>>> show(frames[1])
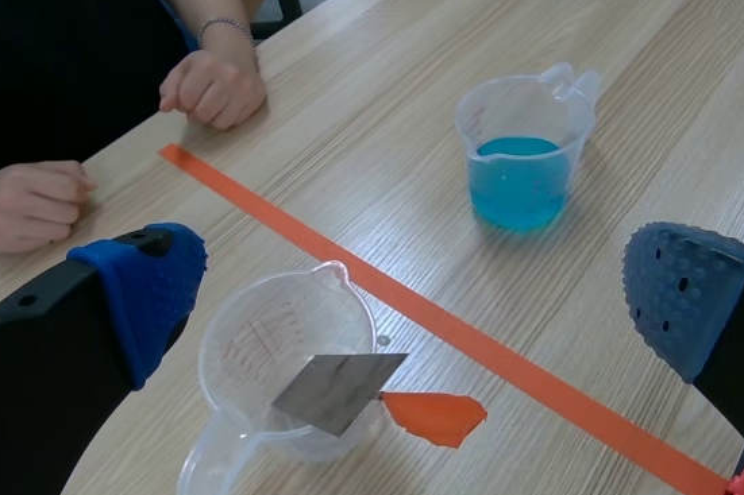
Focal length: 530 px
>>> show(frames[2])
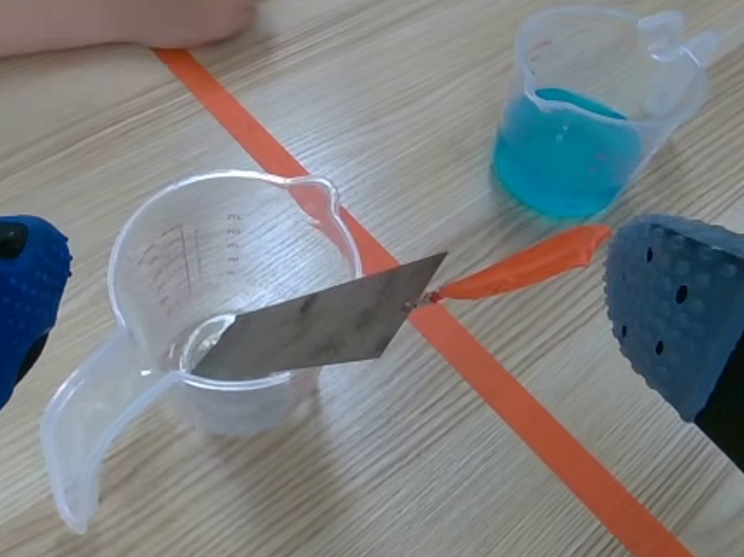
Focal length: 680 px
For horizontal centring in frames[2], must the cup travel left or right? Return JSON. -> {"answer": "left"}
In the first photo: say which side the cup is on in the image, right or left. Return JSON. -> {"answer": "right"}
